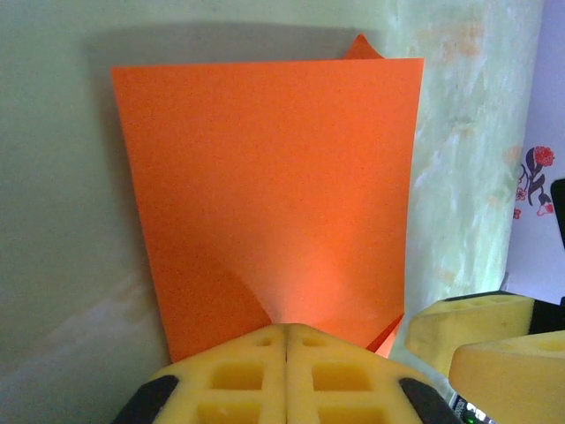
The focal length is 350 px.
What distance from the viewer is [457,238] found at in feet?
0.83

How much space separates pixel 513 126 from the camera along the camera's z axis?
37.9 cm

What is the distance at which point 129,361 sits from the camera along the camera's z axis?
0.215 ft

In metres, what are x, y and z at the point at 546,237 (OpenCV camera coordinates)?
(0.399, 0.039, 0.520)

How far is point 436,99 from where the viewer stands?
0.570 ft

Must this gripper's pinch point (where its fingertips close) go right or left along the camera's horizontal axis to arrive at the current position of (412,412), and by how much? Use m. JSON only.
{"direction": "right", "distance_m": 0.019}

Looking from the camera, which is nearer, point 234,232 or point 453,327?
point 234,232

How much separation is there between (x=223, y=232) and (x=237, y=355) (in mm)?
26

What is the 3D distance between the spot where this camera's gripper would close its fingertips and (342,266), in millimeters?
26

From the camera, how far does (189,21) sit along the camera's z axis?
64 millimetres

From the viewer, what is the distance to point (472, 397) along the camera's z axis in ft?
0.37

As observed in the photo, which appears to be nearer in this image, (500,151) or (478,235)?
(478,235)

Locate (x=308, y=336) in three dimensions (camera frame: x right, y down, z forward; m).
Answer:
(0.006, 0.030, 0.082)

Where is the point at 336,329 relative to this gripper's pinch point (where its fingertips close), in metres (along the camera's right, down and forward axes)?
(0.017, 0.009, 0.019)

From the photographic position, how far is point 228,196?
7.2cm

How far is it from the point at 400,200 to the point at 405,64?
46 millimetres

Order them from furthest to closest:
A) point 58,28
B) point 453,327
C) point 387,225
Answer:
point 453,327, point 387,225, point 58,28

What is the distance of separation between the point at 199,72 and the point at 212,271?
3.9cm

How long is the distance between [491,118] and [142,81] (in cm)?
30.0

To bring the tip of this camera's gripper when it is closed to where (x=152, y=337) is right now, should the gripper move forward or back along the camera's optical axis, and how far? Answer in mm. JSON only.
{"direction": "back", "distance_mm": 26}

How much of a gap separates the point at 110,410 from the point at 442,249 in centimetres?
21.3

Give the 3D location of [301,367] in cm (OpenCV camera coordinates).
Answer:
(0.4, 3.0, 6.8)

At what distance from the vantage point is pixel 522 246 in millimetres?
546

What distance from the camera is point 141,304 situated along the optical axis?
2.59 inches

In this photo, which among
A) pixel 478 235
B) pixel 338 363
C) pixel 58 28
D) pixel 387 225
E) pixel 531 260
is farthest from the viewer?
pixel 531 260

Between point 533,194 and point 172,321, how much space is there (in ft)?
1.97
